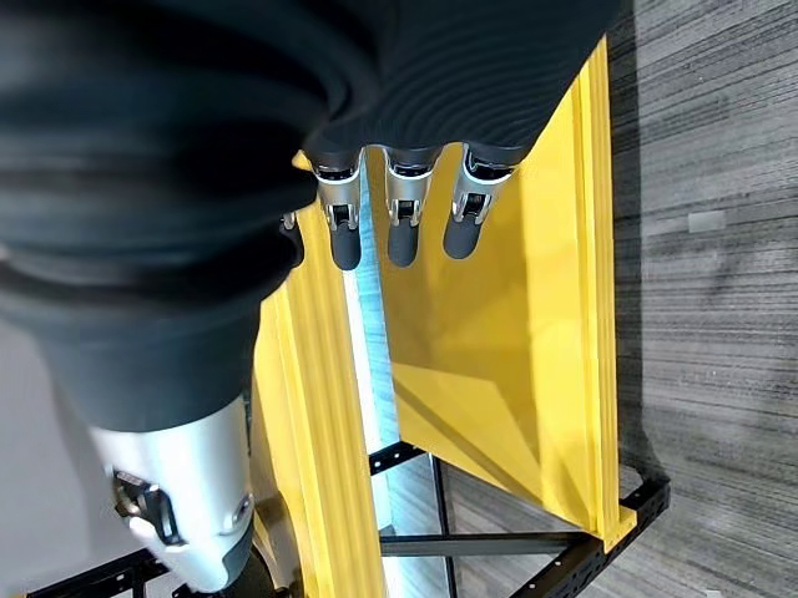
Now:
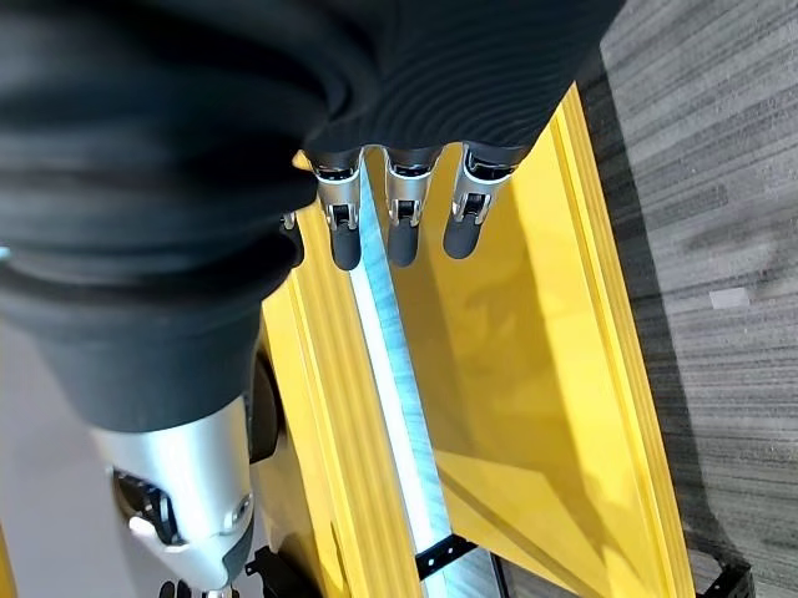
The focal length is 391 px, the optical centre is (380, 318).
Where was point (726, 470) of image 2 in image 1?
[665, 392]
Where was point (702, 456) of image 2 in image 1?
[646, 378]
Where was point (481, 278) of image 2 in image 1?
hidden
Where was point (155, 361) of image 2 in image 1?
on the gripper
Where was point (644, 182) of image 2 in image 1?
[647, 88]
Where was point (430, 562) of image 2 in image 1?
[377, 464]
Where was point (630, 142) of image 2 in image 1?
[641, 41]
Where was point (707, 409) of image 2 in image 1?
[660, 333]
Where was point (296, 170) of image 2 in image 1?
on the gripper
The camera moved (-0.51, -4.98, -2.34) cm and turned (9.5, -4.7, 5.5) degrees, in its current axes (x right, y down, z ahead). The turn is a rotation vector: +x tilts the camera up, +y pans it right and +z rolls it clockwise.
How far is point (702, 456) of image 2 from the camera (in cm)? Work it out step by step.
In image 1: (646, 378)
Lens distortion: small
Corrected for the turn = (646, 378) rotated by (-9.5, 4.7, -5.5) degrees = (715, 422)
Disparity in y = 422 − 456 = -34 px
Pixels from centre = 422 − 318 = 104 px
Depth = (focal length × move down − pixels from centre × move ahead) / disparity = (391 × (-4.98) − 104 × (-2.34)) / (-34) = (-1947.18 − (-243.36)) / (-34) = -1703.82 / (-34) = 50.1 cm
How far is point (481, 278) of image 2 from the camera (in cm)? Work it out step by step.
In image 1: hidden, so can't triangulate
Estimated depth ≈ 51.9 cm
